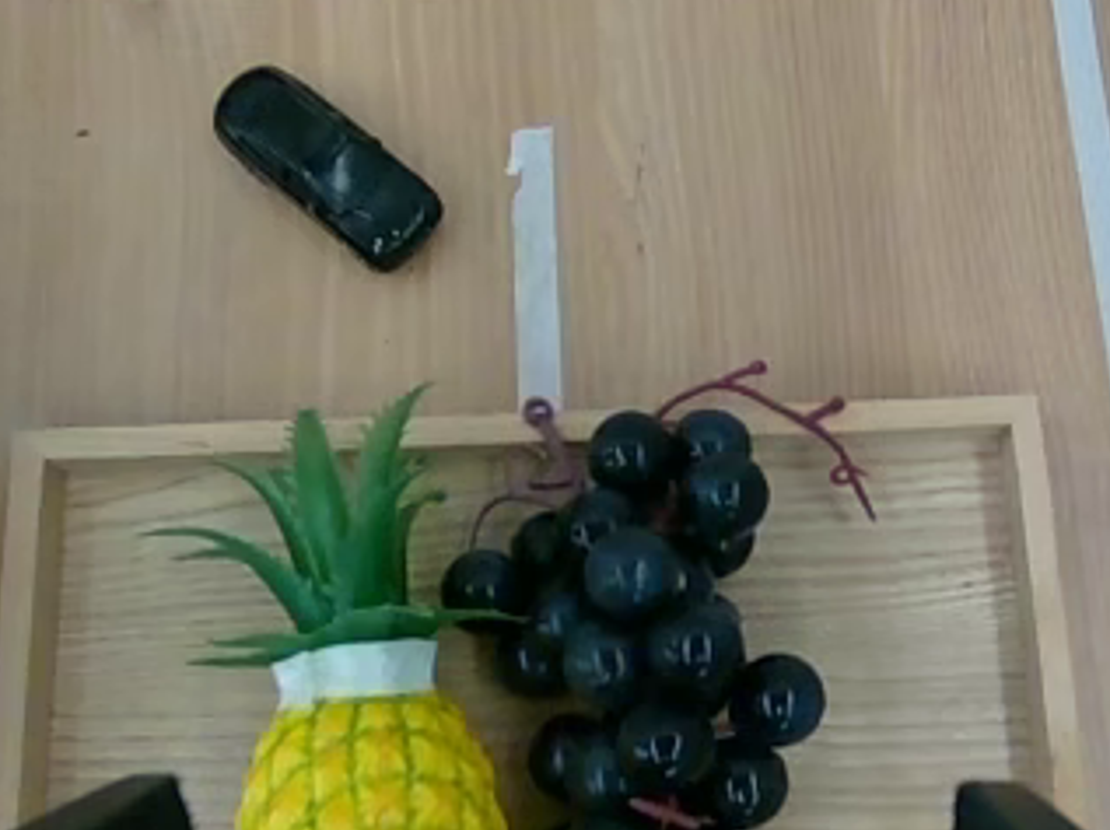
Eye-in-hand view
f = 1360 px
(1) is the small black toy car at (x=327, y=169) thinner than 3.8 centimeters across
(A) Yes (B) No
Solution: A
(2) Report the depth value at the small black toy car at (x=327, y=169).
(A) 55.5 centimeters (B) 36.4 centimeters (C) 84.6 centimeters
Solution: B
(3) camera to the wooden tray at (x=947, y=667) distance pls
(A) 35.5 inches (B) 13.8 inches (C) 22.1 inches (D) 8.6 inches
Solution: B
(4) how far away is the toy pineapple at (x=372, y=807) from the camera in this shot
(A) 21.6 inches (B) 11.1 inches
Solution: B
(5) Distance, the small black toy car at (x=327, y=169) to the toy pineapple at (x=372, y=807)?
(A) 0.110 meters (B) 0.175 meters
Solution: B
